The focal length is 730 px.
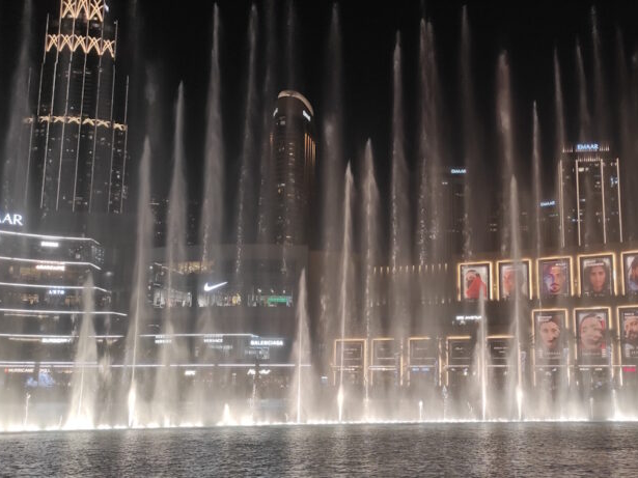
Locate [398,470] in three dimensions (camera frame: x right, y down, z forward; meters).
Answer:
(1.32, 3.83, 12.08)

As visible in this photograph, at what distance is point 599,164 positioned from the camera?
7090 cm

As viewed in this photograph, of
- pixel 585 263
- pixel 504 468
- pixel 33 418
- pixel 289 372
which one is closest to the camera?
pixel 504 468

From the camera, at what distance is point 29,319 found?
78.7 m

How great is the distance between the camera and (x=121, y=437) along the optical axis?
2025cm

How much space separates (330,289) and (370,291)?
7059mm

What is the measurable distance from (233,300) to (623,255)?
3805 cm

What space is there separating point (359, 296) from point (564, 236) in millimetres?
21820

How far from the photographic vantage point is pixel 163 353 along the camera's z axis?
80451 mm

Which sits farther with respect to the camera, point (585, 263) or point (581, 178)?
point (581, 178)

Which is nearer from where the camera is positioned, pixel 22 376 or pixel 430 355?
pixel 430 355

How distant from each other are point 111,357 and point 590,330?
50899 mm

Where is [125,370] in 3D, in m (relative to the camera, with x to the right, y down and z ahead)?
(-17.04, 11.70, 67.57)

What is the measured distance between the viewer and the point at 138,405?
3601 centimetres

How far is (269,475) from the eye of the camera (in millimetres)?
11615

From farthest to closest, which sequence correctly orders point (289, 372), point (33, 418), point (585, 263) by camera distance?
point (289, 372) > point (585, 263) > point (33, 418)

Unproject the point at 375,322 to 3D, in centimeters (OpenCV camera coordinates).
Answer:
(507, 755, 6585)

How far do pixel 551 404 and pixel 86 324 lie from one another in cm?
5459

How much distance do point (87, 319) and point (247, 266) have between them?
16.8 m

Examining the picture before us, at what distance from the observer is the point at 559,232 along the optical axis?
76801 mm

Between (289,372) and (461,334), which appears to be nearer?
(461,334)

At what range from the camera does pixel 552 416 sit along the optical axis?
29319 millimetres

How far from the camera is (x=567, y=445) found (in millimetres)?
15817
